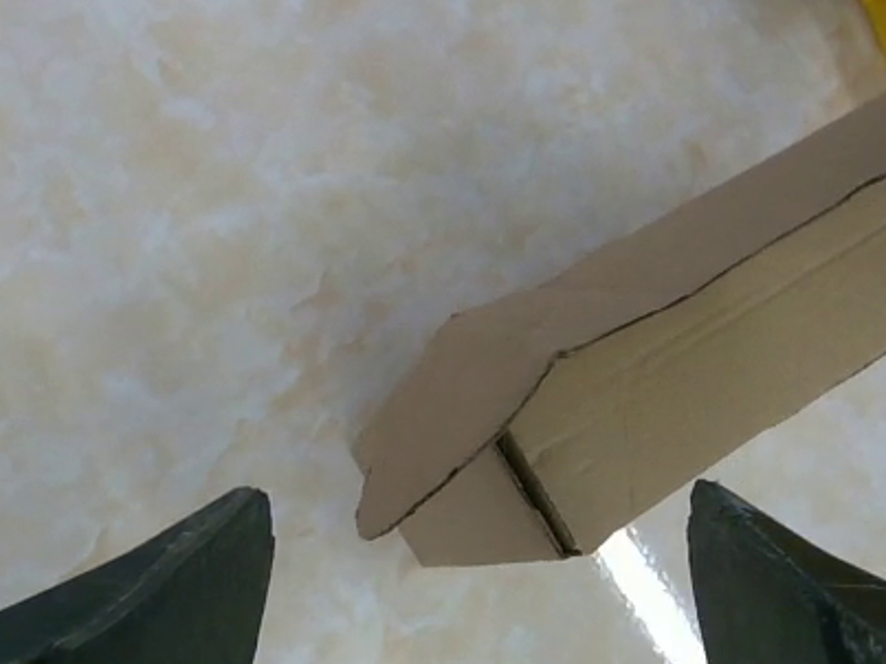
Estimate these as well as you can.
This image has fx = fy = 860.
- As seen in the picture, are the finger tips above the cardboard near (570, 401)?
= no
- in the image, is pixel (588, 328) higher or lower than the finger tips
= higher
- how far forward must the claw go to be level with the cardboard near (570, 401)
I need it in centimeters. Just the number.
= 4.8
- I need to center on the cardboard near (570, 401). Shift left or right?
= right
